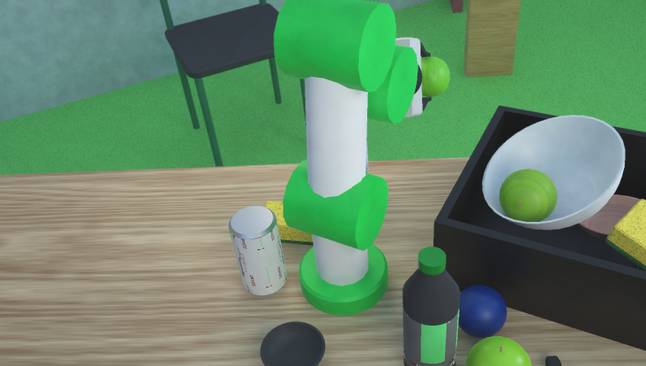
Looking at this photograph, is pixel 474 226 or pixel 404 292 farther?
pixel 474 226

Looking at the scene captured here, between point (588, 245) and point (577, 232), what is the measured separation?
28 millimetres

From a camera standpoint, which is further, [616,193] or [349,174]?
[616,193]

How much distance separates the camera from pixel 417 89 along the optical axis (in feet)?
2.95

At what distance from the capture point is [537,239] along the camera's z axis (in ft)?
3.08

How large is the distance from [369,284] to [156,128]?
6.744 feet

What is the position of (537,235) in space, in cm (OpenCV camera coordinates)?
(32.3, 8.0, 94.3)

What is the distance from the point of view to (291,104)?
276.8 centimetres

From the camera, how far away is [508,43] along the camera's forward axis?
269.2cm

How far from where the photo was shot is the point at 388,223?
3.280ft

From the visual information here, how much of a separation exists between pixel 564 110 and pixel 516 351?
2033 mm

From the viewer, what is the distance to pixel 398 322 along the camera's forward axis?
33.34 inches

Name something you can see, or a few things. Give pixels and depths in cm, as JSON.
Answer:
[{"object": "ball", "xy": [481, 311], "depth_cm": 77.5}, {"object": "can", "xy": [258, 250], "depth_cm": 84.3}, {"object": "bowl", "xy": [568, 162], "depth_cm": 90.9}, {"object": "bottle", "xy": [430, 313], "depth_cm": 68.7}]

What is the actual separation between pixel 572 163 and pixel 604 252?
137 millimetres

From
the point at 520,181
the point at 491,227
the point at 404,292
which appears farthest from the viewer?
the point at 491,227

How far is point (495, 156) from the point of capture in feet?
3.02

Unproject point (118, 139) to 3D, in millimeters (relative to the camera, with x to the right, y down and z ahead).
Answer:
(-875, -184, 2677)

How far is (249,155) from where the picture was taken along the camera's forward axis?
2502mm
